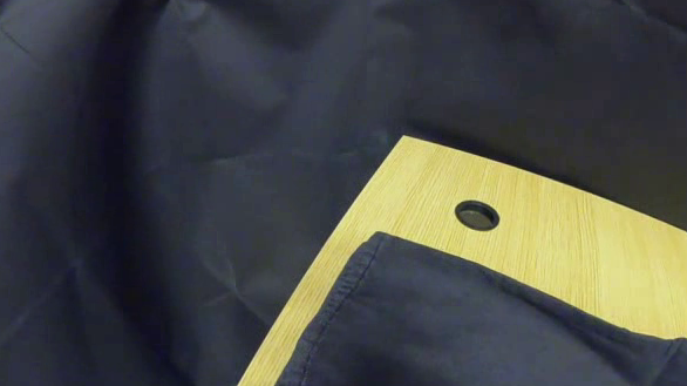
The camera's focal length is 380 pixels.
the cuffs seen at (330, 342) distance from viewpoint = 22.6 cm
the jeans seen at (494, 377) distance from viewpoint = 20.3 cm
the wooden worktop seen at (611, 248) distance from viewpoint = 31.6 cm
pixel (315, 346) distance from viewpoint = 22.2 cm
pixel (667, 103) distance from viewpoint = 30.9 cm
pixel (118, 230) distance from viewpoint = 45.6 cm
